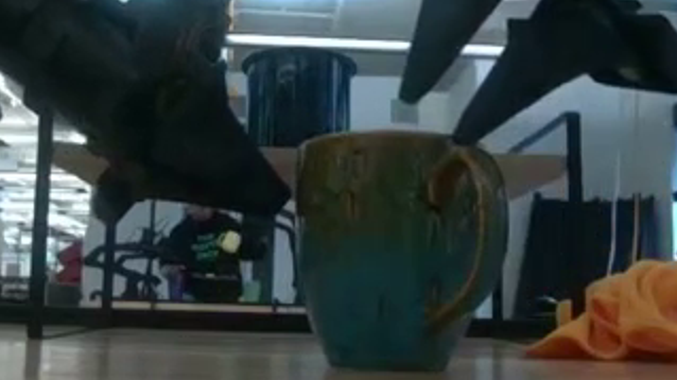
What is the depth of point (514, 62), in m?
0.309
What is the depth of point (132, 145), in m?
0.381
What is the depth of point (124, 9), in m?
0.368
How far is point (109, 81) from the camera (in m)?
0.348
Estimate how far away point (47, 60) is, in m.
0.343
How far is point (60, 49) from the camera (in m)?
0.347
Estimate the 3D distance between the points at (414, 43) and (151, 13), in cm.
11.1
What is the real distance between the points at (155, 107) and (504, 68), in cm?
17.1
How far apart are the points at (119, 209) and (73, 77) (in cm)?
9.1
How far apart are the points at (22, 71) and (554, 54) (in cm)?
25.7
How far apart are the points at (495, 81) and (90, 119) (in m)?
0.201
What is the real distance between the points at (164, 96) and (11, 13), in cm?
8.6
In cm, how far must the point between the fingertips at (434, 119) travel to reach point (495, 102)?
2.8
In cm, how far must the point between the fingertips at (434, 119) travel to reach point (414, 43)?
3.4
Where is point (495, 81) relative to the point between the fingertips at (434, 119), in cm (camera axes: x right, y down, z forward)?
2.9, -1.9, 0.9
